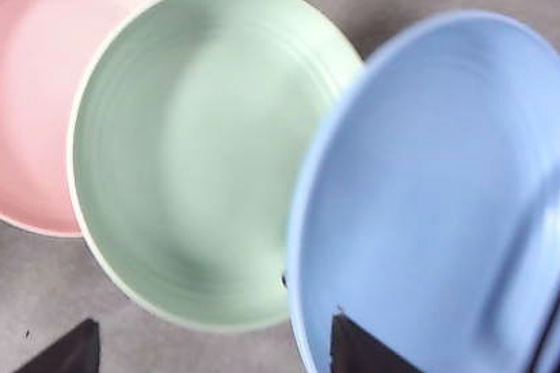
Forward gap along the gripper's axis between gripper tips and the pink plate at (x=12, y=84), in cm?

32.8 cm

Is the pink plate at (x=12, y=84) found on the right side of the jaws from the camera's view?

no

